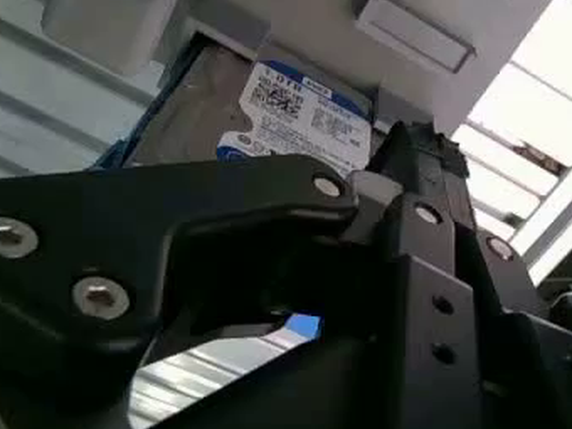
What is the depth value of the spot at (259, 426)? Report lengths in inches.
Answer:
2.9 inches
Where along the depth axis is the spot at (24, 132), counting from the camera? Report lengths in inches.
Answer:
15.1 inches
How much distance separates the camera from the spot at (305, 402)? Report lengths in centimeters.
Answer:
7.8 centimeters
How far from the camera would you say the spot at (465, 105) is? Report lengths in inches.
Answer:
13.0 inches
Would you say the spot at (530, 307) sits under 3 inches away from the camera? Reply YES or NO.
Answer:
NO
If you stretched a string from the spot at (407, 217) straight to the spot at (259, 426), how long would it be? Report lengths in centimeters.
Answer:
5.2 centimeters
